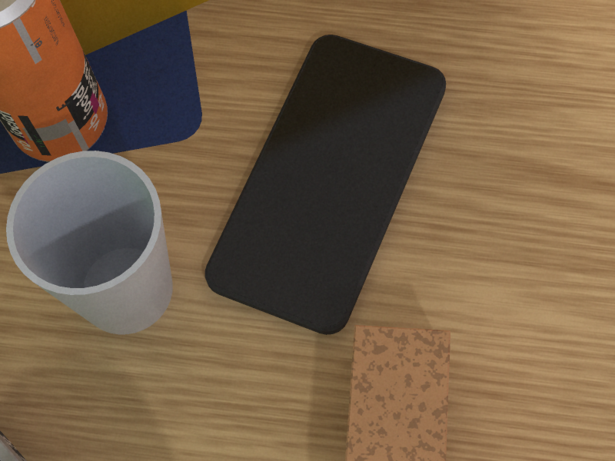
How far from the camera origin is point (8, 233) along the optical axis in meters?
0.501

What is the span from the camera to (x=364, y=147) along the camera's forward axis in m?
0.595

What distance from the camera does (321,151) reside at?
23.44 inches

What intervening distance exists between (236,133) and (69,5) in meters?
0.107

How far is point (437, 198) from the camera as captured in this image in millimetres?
590

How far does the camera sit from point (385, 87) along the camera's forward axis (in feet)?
1.993

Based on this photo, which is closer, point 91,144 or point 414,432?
point 414,432

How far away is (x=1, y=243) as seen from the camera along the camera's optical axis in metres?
0.596

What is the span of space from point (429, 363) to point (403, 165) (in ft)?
0.393

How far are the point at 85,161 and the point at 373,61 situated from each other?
176 mm

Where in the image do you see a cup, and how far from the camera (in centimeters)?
(94,240), 57.1 centimeters

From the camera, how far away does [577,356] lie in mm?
554

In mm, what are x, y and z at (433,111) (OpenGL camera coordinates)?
(65, 62, -601)

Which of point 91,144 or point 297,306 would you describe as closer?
point 297,306

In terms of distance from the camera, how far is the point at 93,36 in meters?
0.625

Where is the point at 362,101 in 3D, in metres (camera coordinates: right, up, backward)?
(0.029, 0.068, -0.605)

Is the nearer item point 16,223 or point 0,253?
point 16,223

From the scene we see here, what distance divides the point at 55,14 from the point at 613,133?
0.937 ft
